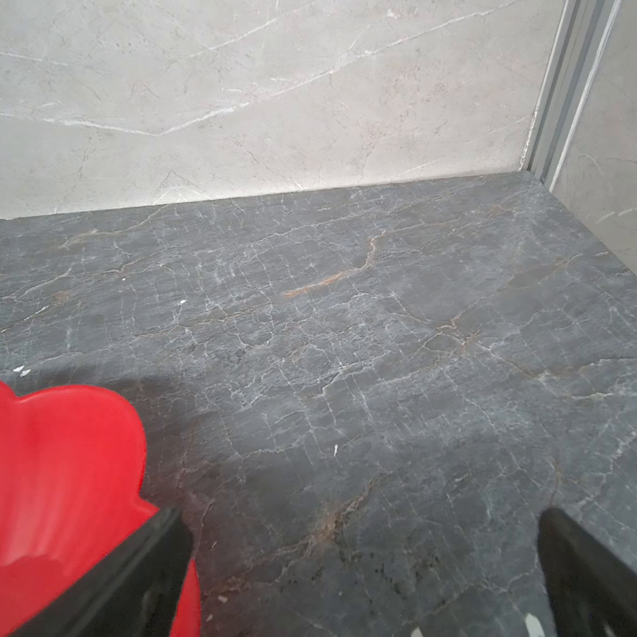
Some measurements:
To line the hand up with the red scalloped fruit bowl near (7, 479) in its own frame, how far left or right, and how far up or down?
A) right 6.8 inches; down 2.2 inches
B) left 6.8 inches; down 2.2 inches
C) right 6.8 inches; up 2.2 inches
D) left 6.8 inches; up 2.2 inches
B
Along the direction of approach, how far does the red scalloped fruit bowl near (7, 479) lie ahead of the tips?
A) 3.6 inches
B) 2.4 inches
B
